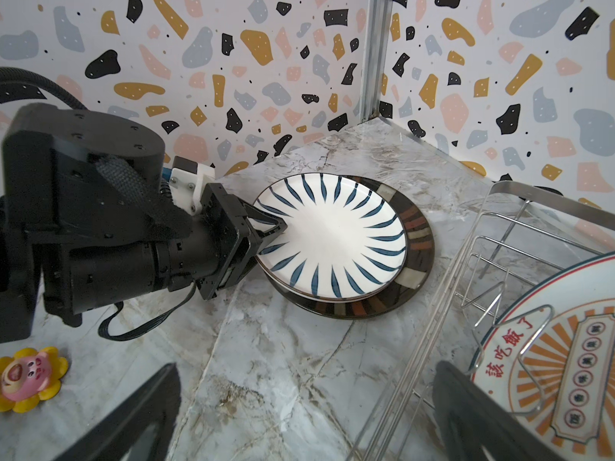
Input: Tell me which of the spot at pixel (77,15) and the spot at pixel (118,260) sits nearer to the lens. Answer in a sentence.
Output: Comparing the spot at pixel (77,15) and the spot at pixel (118,260), the smaller distance from the camera belongs to the spot at pixel (118,260).
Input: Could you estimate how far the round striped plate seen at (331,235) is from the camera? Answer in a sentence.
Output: Seen from the camera, the round striped plate seen at (331,235) lies at a depth of 13.0 in.
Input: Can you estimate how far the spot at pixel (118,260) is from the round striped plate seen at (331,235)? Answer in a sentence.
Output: The direct distance between the round striped plate seen at (331,235) and the spot at pixel (118,260) works out to 8.7 in.
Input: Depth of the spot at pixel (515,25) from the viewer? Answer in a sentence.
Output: As far as I can tell, the spot at pixel (515,25) is 13.6 in from the camera.
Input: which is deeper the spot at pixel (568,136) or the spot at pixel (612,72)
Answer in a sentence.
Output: Comparing the spot at pixel (568,136) with the spot at pixel (612,72), the object at greater depth is the spot at pixel (568,136).
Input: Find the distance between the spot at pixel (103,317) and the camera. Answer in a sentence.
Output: Relative to the camera, the spot at pixel (103,317) sits at a depth of 12.1 in.
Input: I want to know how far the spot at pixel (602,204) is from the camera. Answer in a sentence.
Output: The range from the camera to the spot at pixel (602,204) is 13.4 in.
